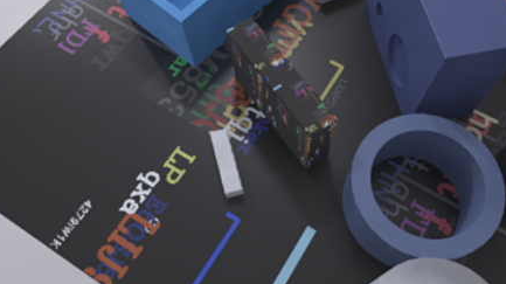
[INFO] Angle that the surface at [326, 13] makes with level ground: 0°
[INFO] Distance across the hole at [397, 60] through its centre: 1.7 inches
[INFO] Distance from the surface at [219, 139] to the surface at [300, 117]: 3.2 inches
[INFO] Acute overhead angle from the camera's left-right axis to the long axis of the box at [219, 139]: 75°
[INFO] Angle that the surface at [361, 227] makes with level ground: 90°
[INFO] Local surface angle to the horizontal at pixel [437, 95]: 90°
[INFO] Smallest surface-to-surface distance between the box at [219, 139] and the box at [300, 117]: 1.3 inches
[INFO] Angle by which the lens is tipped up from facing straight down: 24°
